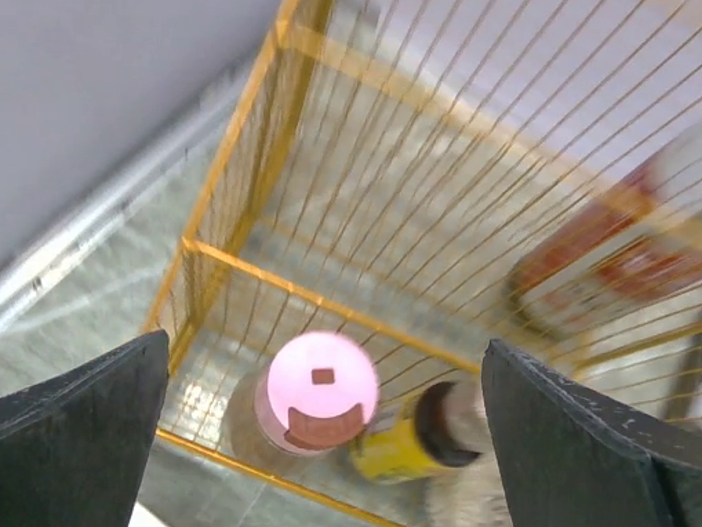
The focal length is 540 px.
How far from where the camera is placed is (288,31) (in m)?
0.211

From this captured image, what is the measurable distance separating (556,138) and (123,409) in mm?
459

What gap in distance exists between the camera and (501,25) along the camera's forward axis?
441 millimetres

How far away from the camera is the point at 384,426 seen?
0.259 meters

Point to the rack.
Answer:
[320,295]

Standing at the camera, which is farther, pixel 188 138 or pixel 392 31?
pixel 392 31

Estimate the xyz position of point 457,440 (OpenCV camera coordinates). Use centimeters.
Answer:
(4.1, 6.8, 20.6)

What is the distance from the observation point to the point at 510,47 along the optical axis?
45.0 cm

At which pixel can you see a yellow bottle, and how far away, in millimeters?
(410, 450), 233 millimeters

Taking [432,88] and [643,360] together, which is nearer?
[643,360]

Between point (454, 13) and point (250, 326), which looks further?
point (454, 13)

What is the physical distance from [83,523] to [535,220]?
423 millimetres

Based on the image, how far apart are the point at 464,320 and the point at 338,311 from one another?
20.5 centimetres

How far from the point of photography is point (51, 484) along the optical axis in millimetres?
89

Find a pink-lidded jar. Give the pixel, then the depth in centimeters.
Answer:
(317, 391), 21.6 centimeters

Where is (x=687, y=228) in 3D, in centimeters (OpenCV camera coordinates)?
(14.8, -1.5, 23.8)

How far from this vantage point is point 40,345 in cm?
32.9

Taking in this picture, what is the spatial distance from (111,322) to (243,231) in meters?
0.105

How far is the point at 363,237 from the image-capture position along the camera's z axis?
410 millimetres

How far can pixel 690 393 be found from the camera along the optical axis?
41.5 centimetres
